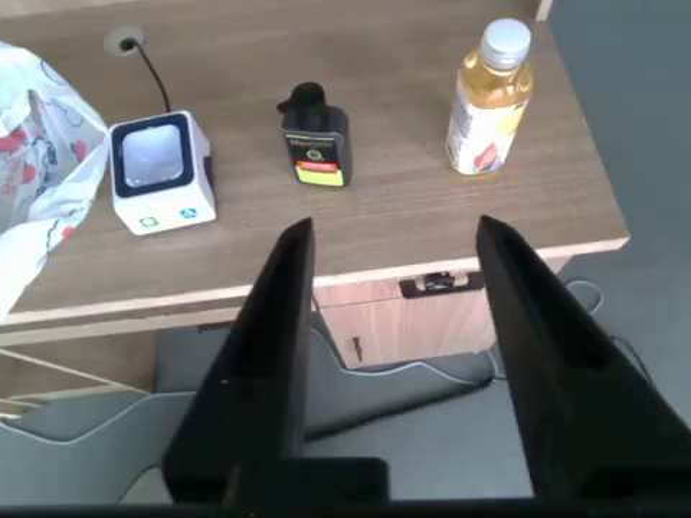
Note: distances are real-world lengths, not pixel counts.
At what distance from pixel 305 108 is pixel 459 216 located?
213 mm

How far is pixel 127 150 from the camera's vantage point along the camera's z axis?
0.517 meters

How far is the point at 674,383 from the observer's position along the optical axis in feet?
3.694

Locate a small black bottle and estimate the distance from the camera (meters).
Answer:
(313, 138), 0.461 meters

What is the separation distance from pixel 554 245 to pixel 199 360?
977mm

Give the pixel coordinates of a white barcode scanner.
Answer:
(160,171)

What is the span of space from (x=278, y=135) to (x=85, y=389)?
85.7 cm

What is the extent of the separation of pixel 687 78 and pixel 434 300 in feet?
4.897

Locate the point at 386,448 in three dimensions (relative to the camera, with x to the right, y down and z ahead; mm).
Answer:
(96, 446, 1092)

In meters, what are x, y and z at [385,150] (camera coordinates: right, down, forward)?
(0.049, -0.135, 0.577)

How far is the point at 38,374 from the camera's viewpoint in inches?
43.28

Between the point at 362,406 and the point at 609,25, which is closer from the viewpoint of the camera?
the point at 362,406

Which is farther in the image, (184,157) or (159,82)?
(159,82)

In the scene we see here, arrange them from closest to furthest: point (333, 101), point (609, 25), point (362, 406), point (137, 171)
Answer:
point (137, 171)
point (333, 101)
point (362, 406)
point (609, 25)

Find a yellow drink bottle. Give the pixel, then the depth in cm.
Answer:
(488,98), 42.4 cm

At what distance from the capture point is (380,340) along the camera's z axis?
2.696 ft

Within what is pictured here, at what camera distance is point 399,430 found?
110.1cm

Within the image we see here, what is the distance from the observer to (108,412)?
117.3 cm

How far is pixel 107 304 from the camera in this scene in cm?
51.8

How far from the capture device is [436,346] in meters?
0.900
